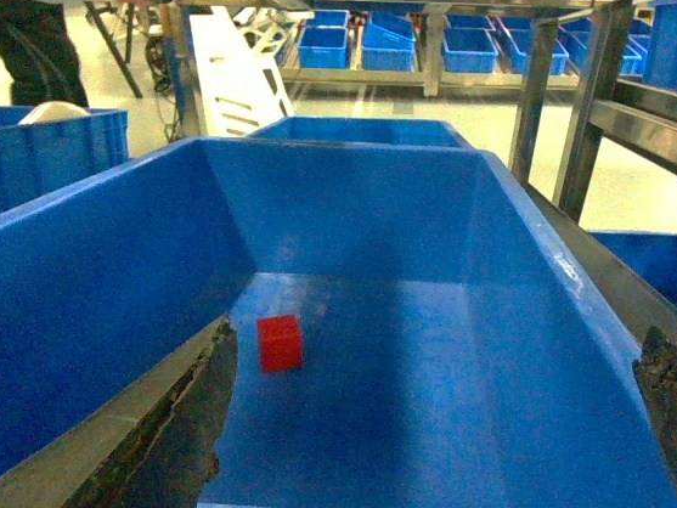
What's the sideways correction so the jaws line up with the small matte red cube at (280, 340)? -> 11.2 cm to the left
How far to go forward till I'm level with the small matte red cube at (280, 340)? -> 24.1 cm
Would the jaws have to travel up or down in the wrist-cam image to be aimed directly at the small matte red cube at (280, 340)? -> down
